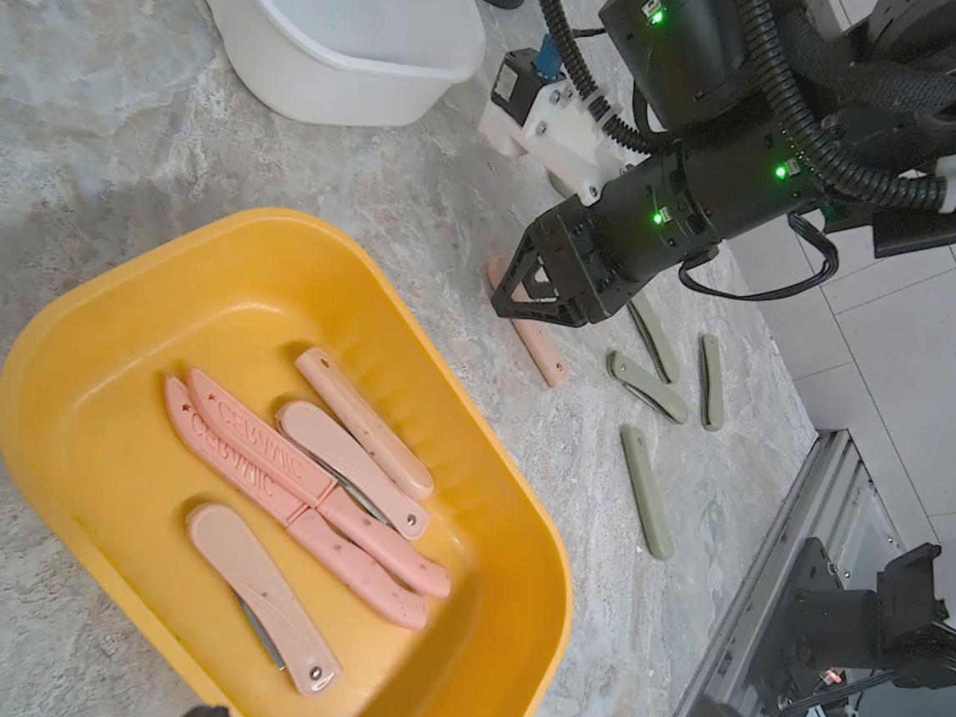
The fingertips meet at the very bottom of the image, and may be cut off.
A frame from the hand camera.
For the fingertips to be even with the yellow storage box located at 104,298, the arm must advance 12.6 cm.
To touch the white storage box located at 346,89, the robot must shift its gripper 6.7 cm to the left, 9.1 cm up and 28.3 cm forward.
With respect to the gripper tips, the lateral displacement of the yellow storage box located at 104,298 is 12.7 cm to the left.
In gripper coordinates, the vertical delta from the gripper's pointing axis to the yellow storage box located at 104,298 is 3.0 cm up.
